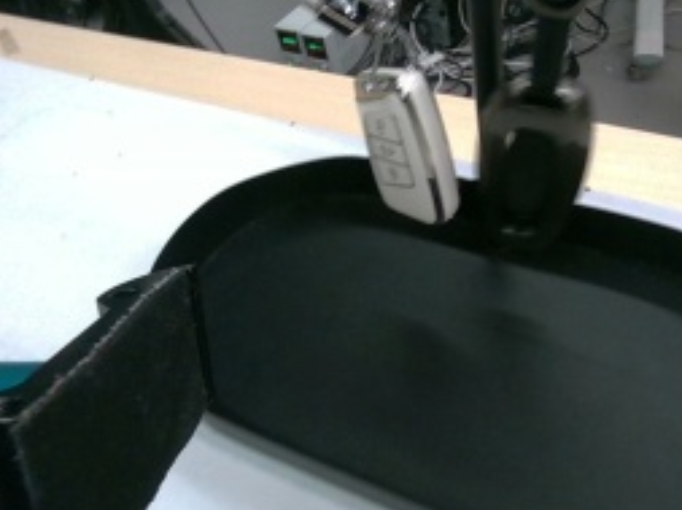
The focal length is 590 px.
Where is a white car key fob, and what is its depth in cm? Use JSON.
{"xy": [413, 168], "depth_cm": 22.3}
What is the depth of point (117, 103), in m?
0.432
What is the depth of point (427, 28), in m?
1.544
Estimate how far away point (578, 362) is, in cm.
25.8
